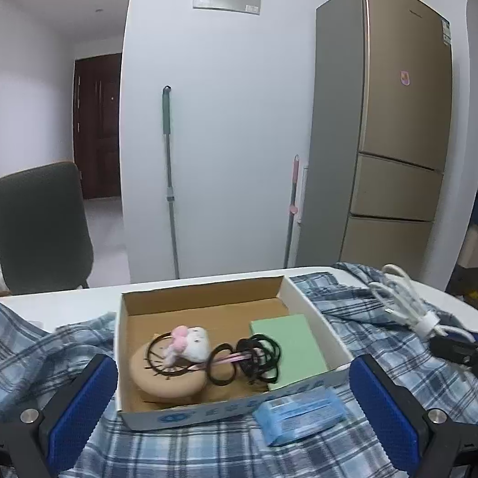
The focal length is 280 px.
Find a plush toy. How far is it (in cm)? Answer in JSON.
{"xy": [189, 342], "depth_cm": 25.5}
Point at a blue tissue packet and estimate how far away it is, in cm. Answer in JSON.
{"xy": [291, 418], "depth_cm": 22.9}
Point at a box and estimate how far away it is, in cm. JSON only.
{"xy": [223, 307], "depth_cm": 40.7}
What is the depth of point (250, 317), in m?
0.392
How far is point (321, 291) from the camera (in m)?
0.462
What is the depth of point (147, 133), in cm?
116.3
